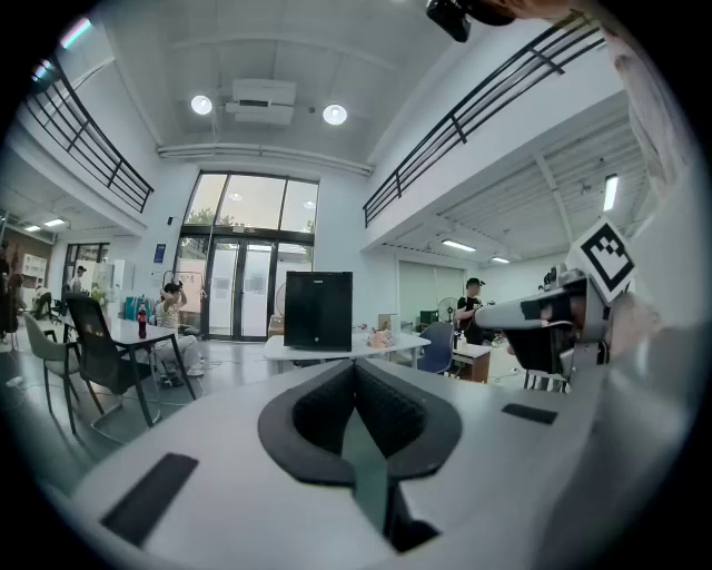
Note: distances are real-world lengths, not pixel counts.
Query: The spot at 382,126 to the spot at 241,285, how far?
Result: It's about 517 centimetres.
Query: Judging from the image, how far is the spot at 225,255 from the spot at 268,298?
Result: My estimate is 150 centimetres.
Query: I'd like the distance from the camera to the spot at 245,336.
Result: Around 341 centimetres.
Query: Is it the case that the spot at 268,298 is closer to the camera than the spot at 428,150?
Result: no
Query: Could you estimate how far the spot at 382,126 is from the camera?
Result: Close to 329 centimetres.
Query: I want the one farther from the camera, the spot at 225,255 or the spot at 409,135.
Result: The spot at 225,255 is further.
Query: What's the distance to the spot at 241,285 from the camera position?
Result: 351 centimetres, roughly.
